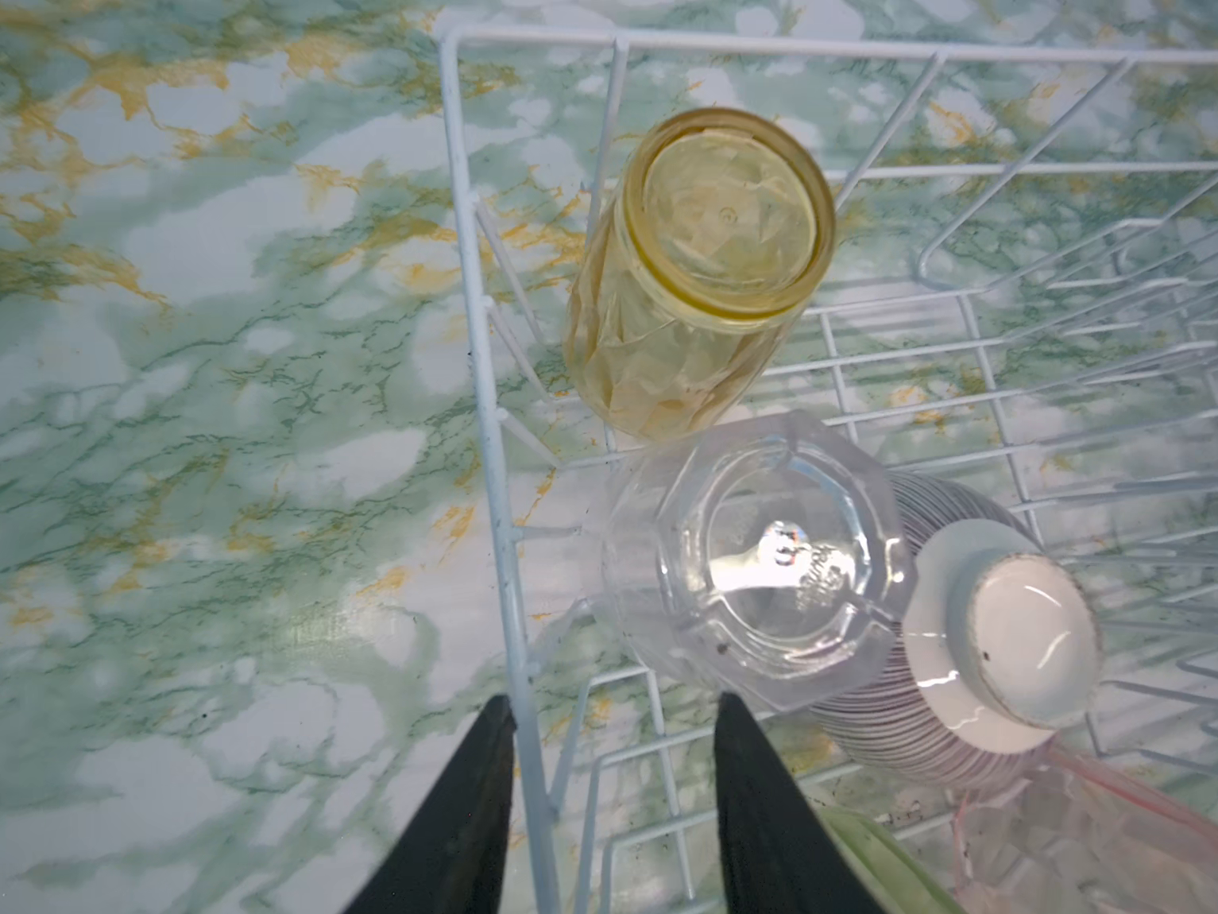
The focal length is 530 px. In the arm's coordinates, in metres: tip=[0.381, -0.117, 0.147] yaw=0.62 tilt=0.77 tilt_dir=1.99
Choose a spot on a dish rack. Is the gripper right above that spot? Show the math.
Dish rack: at (1063, 368)
Spot straight below the gripper: (544, 645)
Gap right in the image ≈ 0.288 m
Gap up in the image ≈ 0.131 m
Image right, in the arm's axes = (cos(yaw), sin(yaw)) = (cos(0.62), sin(0.62)) = (0.814, 0.581)
Image up, in the arm's axes = (-sin(yaw), cos(yaw)) = (-0.581, 0.814)
Move = gap right · image right + gap up · image up = 0.288 · (0.814, 0.581) + 0.131 · (-0.581, 0.814) = (0.158, 0.274) m
Goal = tip + move = (0.381, -0.117) + (0.158, 0.274) = (0.539, 0.157) m
Length of the move = √(0.158² + 0.274²) = 0.316 m
Lined up (within 0.02 m)? 0.316 ≥ 0.02, so no
